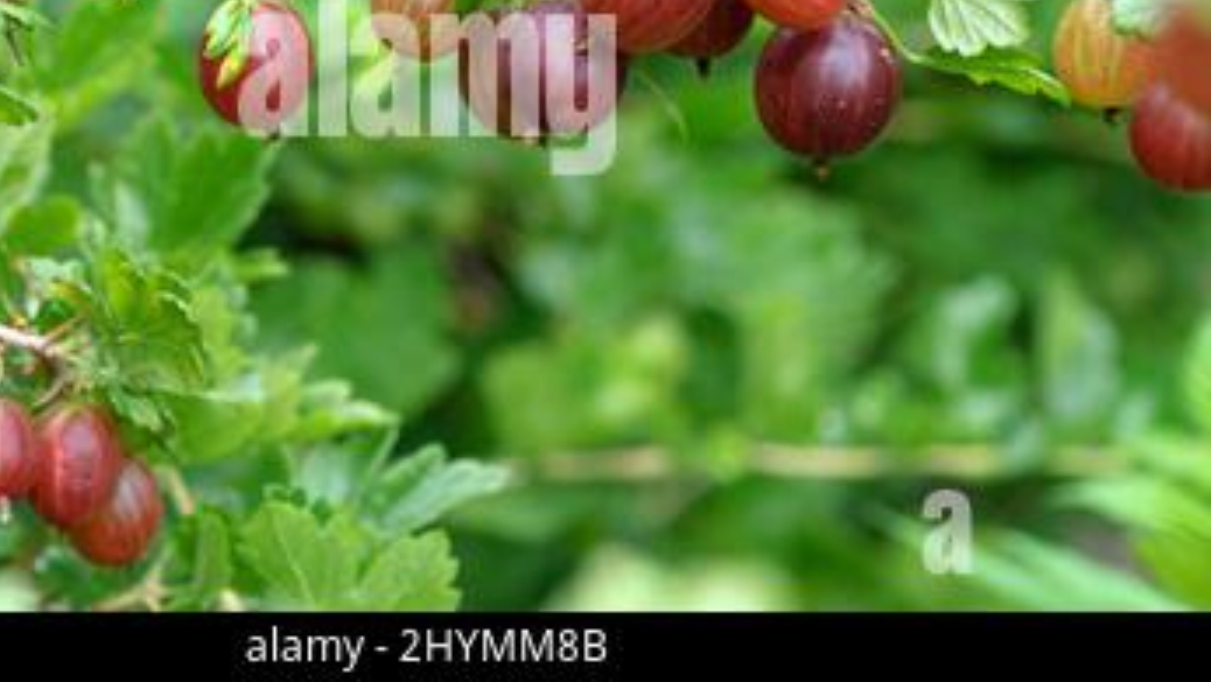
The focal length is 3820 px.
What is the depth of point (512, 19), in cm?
51.8
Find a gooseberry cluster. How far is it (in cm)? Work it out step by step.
Pixel: (666, 12)
Edge pixels: (379, 26), (876, 26)
Size in the image = 876 - 379 = 497 px
Actual size ≈ 6.7 cm
Depth = focal length × actual size / size in the image = 3820 × 6.7 / 497 = 51.5 cm
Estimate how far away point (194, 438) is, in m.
0.598
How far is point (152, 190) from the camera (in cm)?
64.2
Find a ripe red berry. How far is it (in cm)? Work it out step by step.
Pixel: (540, 71)
Edge pixels: (460, 64), (624, 78)
Size in the image = √((624 - 460)² + (78 - 64)²) = 165 px
Actual size ≈ 2.2 cm
Depth = focal length × actual size / size in the image = 3820 × 2.2 / 165 = 50.9 cm
